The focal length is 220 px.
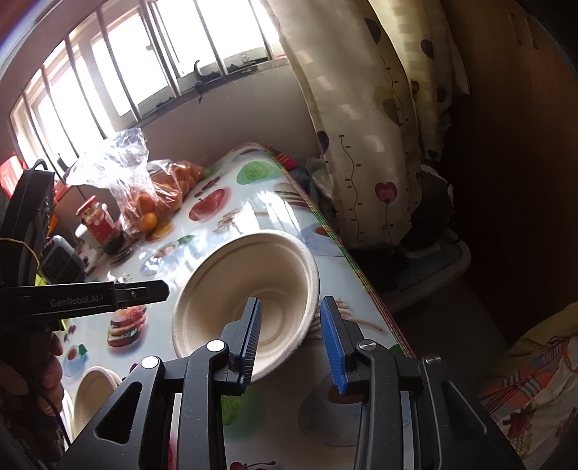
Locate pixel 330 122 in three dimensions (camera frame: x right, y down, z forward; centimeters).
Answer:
(7.4, -22.0, 34.9)

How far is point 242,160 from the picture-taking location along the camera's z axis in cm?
45.7

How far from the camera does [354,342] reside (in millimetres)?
80

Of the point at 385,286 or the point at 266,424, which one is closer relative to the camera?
the point at 266,424

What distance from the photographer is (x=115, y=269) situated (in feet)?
1.142

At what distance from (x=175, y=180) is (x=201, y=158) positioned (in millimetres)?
197

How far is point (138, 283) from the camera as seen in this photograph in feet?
0.489

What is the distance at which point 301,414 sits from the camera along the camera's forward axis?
0.415 ft

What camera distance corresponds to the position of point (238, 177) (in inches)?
15.88

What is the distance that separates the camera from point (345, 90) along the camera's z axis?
296 mm

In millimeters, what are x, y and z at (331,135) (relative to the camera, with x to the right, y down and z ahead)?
(78, -199, 363)

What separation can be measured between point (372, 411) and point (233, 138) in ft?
2.143

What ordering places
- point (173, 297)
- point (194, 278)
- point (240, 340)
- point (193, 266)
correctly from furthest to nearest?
point (193, 266) > point (173, 297) > point (194, 278) > point (240, 340)

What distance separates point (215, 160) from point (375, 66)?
49.1cm

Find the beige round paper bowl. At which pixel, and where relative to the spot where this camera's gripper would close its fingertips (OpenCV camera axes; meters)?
(249, 289), offset (-0.038, 0.006, 0.079)

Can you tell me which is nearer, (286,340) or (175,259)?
(286,340)

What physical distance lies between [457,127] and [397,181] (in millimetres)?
441

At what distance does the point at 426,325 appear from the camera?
659 millimetres
